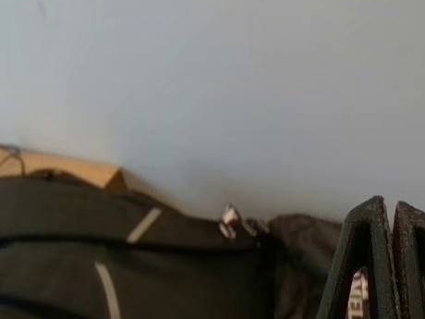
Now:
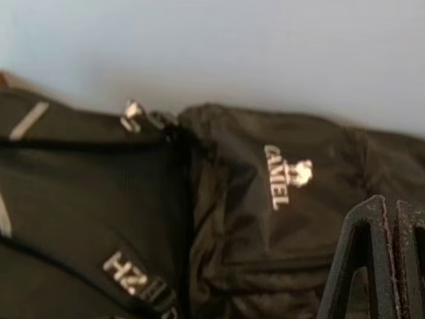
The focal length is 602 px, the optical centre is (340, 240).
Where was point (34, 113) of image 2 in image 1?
[149, 218]
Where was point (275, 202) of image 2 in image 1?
[351, 314]
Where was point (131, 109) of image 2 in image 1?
[229, 215]
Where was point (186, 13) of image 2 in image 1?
[287, 137]
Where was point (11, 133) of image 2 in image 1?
[129, 236]
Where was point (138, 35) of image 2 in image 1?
[243, 151]
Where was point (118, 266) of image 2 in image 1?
out of view
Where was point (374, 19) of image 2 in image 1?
out of view
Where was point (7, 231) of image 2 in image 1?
out of view
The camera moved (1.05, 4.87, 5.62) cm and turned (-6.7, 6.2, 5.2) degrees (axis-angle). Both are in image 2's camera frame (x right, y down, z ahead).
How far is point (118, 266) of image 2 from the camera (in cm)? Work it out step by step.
Same point in image 1: out of view, so can't triangulate
Depth ≈ 53.5 cm
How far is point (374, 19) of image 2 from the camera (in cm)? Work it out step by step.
Same point in image 1: out of view, so can't triangulate
Depth ≈ 64.9 cm
